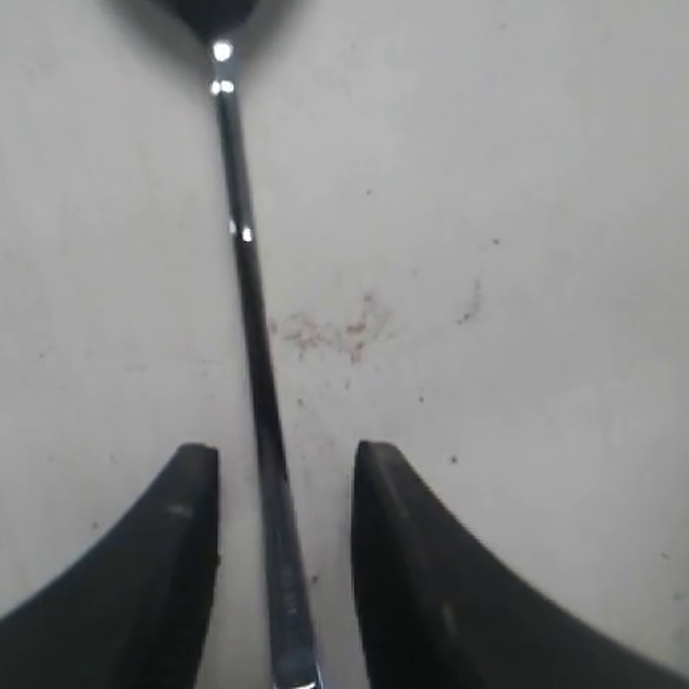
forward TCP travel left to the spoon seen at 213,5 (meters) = 0.021
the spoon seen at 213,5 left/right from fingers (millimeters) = 11 left
